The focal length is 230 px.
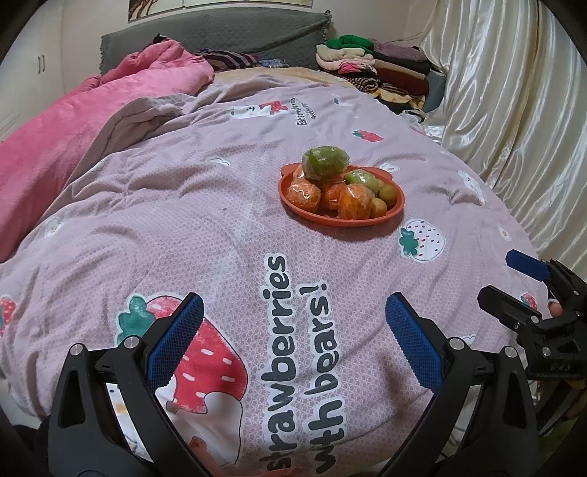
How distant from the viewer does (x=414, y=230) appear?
0.811 ft

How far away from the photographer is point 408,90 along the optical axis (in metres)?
1.376

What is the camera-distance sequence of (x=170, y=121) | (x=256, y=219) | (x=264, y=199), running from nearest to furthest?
(x=256, y=219)
(x=264, y=199)
(x=170, y=121)

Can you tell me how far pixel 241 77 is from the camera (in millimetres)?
971

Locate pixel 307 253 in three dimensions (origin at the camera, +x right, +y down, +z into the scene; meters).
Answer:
(0.013, 0.018, 0.216)

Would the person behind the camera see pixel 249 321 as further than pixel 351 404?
Yes

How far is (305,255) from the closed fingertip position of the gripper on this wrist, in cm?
8.5

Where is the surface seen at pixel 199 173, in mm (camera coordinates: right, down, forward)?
(-120, -79, 263)

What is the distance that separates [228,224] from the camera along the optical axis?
22.5 cm

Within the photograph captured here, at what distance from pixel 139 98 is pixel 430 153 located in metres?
0.616

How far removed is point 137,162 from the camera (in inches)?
10.66

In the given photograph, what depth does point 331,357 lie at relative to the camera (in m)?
0.145

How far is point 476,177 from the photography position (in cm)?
40.9

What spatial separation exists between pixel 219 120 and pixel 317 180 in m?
0.300

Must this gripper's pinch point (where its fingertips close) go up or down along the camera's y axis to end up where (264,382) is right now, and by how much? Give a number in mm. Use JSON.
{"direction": "down", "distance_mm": 67}

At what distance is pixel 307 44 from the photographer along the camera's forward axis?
4.815ft

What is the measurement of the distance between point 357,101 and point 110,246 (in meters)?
0.826

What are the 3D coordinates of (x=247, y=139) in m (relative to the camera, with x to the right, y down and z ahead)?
(-0.076, -0.157, 0.345)

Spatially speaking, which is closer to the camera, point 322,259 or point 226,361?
point 226,361

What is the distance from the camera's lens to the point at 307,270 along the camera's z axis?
20.1 centimetres

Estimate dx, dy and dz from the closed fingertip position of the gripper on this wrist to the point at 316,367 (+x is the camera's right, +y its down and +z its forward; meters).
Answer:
(0.017, 0.059, 0.008)

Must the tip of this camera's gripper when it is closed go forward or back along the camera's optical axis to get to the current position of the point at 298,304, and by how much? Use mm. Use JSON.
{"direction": "forward", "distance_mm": 47}

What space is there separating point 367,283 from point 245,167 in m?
0.219

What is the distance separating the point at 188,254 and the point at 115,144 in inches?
11.34

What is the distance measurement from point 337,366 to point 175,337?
11.8 cm

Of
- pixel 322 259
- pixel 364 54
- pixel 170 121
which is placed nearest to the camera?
pixel 322 259

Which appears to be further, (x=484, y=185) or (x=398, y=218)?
(x=484, y=185)
